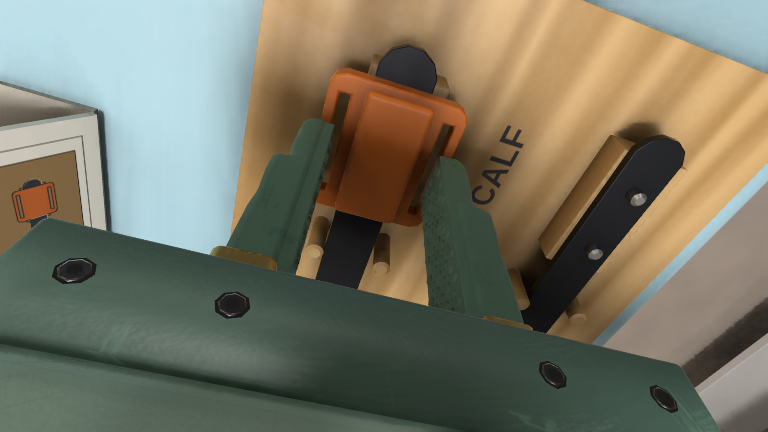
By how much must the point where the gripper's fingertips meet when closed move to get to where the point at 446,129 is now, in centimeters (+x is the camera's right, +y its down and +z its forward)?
(2.8, -1.7, 2.3)

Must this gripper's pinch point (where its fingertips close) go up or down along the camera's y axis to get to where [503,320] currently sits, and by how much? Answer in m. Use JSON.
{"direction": "down", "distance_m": 0.042}

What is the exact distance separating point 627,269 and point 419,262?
10.9 centimetres

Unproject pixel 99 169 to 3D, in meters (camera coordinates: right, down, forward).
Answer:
(-0.139, -0.023, 0.202)

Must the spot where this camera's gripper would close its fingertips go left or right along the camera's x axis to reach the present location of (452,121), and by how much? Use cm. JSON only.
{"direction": "right", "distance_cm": 2.5}

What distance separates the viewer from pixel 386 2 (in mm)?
148

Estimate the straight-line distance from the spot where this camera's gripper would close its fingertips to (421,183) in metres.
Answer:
0.043

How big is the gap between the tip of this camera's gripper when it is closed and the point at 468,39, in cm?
5.7

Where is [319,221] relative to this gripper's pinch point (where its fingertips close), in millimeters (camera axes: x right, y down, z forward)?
(-29, 22, 47)

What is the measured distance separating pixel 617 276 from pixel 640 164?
83 mm

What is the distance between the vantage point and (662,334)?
1429mm

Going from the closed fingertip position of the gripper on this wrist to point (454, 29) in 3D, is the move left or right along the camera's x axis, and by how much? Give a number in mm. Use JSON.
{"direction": "right", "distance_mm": 27}

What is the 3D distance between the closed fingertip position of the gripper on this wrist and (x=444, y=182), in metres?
0.029

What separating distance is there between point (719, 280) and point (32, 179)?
1.634 metres

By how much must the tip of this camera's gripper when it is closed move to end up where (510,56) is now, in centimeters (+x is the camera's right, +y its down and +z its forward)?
(4.9, -4.1, 0.6)

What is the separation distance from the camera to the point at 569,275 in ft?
0.642

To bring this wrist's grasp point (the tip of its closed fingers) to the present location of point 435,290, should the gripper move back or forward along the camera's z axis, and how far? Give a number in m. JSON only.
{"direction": "back", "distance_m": 0.040}

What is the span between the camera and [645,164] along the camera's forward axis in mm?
162

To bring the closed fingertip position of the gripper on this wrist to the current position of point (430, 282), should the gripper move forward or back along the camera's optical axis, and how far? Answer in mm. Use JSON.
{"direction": "back", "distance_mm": 32}

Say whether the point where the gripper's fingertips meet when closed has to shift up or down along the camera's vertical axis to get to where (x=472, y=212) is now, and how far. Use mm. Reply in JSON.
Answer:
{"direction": "down", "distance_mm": 18}
